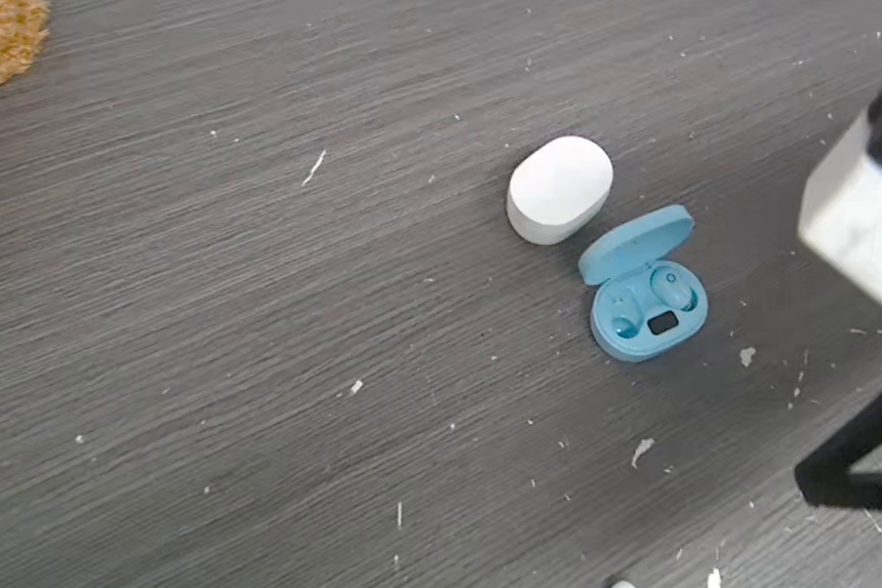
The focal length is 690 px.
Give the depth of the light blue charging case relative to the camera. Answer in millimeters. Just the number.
335
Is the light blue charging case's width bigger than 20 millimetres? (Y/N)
Y
